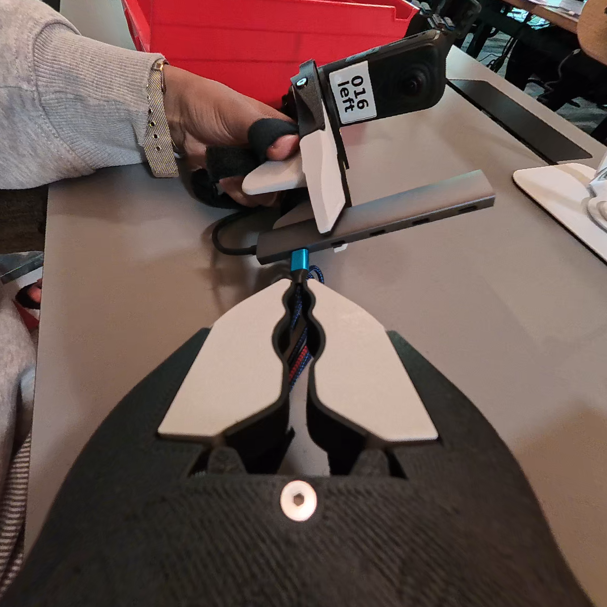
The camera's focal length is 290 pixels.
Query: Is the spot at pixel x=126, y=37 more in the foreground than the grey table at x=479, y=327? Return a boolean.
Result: False
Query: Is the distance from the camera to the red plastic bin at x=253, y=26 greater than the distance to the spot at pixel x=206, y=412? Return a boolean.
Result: True
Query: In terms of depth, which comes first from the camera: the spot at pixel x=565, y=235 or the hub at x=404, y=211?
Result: The hub at x=404, y=211 is closest.
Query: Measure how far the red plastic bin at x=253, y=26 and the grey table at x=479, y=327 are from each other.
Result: approx 0.336 m
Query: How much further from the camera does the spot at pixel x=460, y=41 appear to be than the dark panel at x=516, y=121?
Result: It's 1.583 m deeper.
